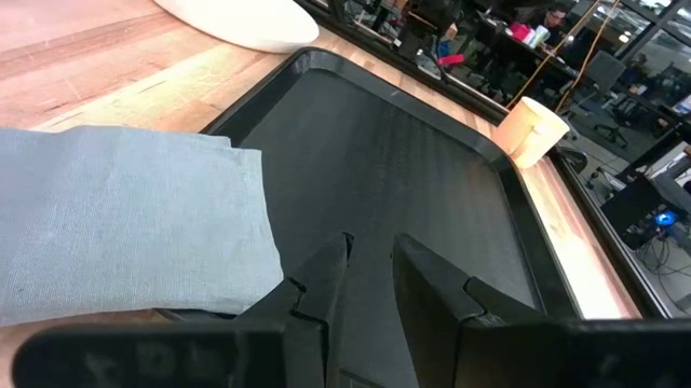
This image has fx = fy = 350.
[request] After a 130 mm push forward along its pointing axis, is the end effector still shy of the tray near (411, 162)? (yes/no)
[reply] Yes.
[request] Determine the left-right offset of the tray near (411, 162) from the fingertips. Tell me briefly.
[reply] 69 mm to the right.
[request] how far forward must the claw go to be level with the napkin near (119, 216)
Tell me briefly.
[reply] Around 73 mm forward.
